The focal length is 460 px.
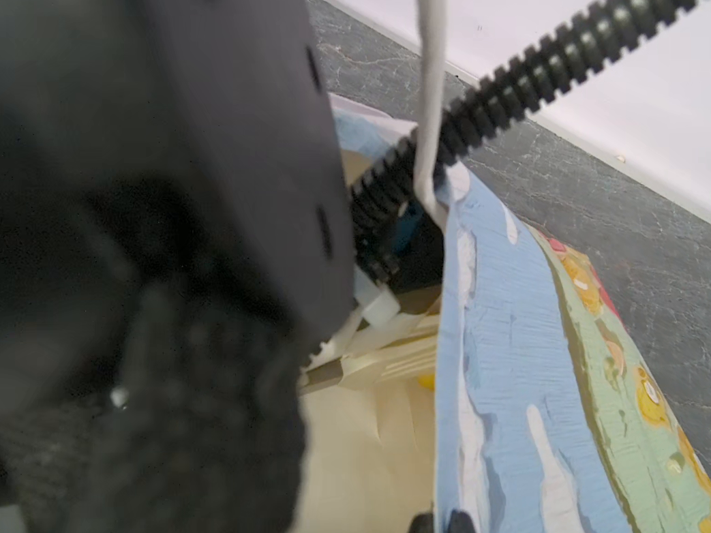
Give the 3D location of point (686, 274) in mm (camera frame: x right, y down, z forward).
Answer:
(314, 7, 386)

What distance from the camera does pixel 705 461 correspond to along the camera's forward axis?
301 mm

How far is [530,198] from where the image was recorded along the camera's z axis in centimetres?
44.3

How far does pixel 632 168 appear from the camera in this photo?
18.01 inches

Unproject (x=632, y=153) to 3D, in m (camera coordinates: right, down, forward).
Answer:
(0.307, -0.117, 0.464)

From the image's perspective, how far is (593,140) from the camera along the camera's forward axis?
482 mm

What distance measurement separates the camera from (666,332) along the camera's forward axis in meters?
0.357

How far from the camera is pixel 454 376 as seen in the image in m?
0.121

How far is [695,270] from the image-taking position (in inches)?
15.20

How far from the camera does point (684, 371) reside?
33.8 cm

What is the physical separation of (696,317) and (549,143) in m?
0.226

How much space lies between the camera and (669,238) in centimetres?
40.8

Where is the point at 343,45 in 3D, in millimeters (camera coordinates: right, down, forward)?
(-8, -254, 582)
